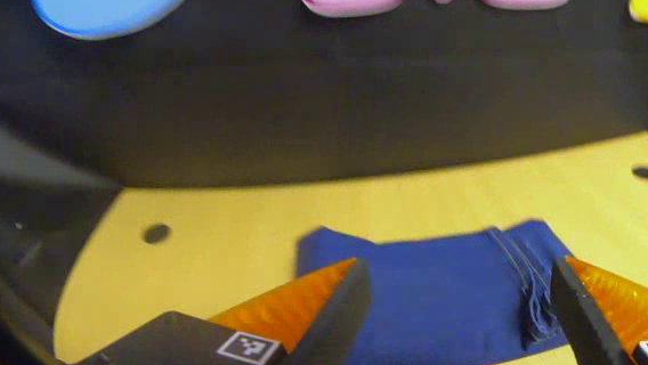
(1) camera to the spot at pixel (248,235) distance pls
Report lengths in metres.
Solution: 0.555 m
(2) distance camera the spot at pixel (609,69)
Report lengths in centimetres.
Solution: 39.4 cm
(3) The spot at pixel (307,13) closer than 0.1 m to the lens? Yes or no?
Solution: no
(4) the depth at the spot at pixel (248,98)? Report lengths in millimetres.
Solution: 440 mm
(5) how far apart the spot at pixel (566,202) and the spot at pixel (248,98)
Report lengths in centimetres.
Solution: 48.8 cm
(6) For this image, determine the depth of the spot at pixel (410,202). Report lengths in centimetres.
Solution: 53.6 cm
